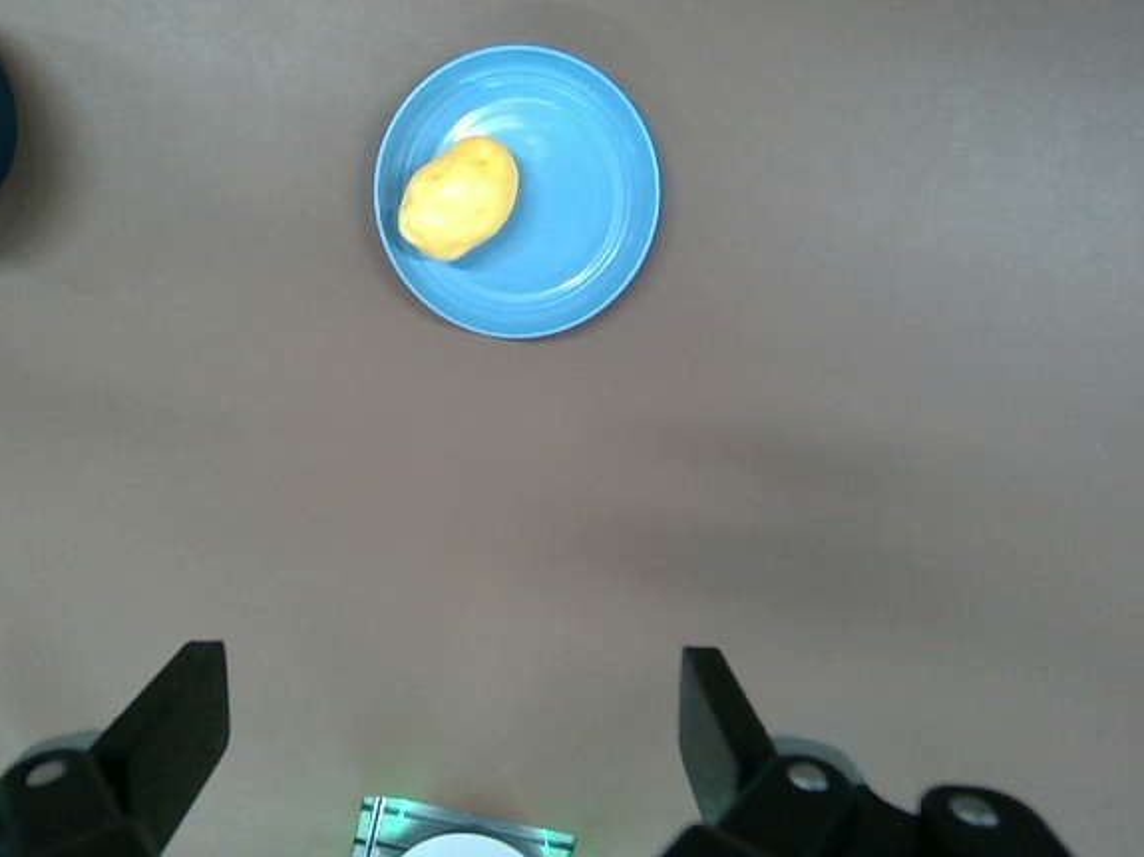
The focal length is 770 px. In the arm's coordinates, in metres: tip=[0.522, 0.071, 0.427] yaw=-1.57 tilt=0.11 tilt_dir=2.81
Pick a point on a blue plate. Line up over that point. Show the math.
Blue plate: at (572, 245)
Spot straight below the gripper: (512, 340)
Offset right in the picture ≈ 0.044 m
Offset up in the picture ≈ 0.071 m
Picture right, in the arm's axes = (cos(yaw), sin(yaw)) = (cos(-1.57), sin(-1.57)) = (0.001, -1.000)
Picture up, in the arm's axes = (-sin(yaw), cos(yaw)) = (1.000, 0.001)
Move = offset right × picture right + offset up × picture up = 0.044 × (0.001, -1.000) + 0.071 × (1.000, 0.001) = (0.071, -0.044) m
Target = tip + move = (0.522, 0.071) + (0.071, -0.044) = (0.593, 0.027) m
Distance to move = √(0.071² + (-0.044)²) = 0.084 m
Lined up before moving (within 0.02 m)? 0.084 ≥ 0.02, so no
